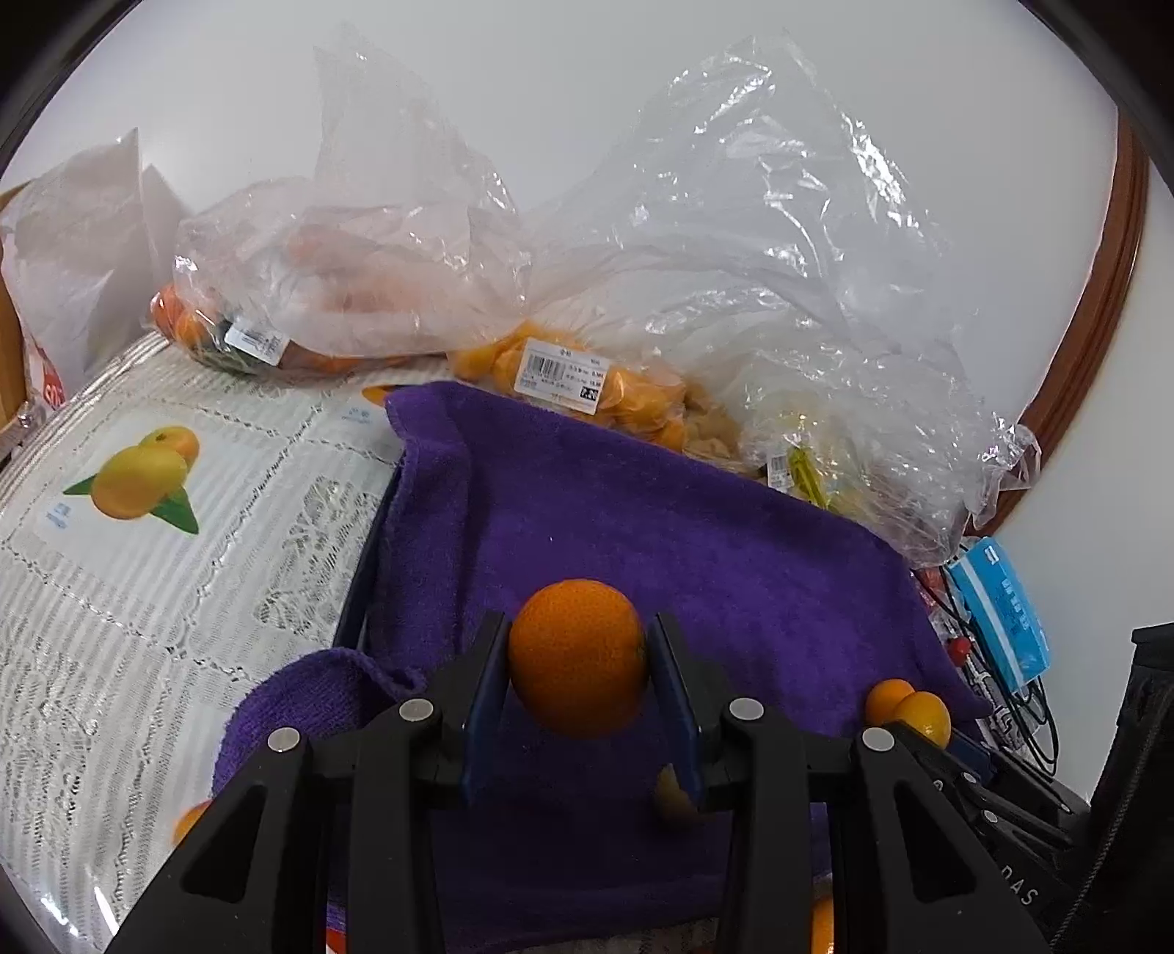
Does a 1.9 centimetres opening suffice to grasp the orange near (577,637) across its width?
No
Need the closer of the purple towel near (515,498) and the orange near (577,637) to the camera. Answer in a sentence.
The orange is in front.
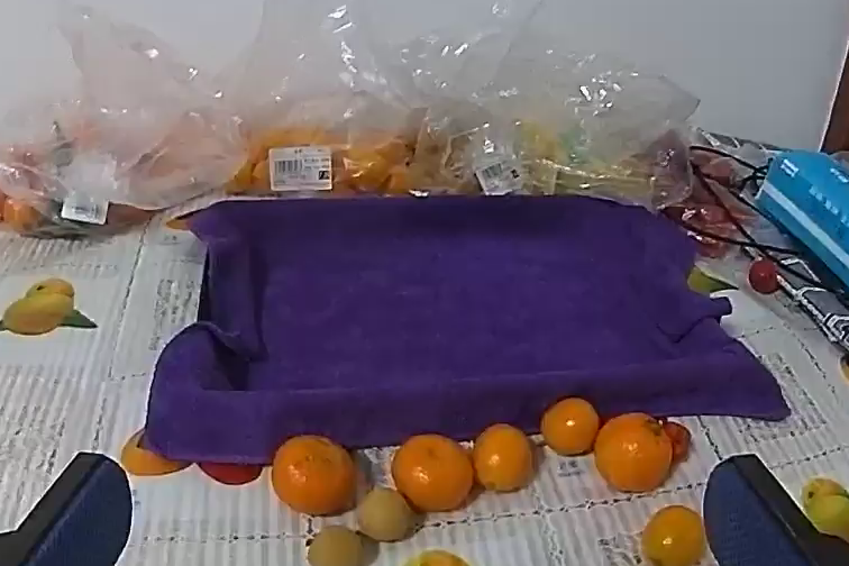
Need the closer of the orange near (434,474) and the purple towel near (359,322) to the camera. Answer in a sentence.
The orange is in front.
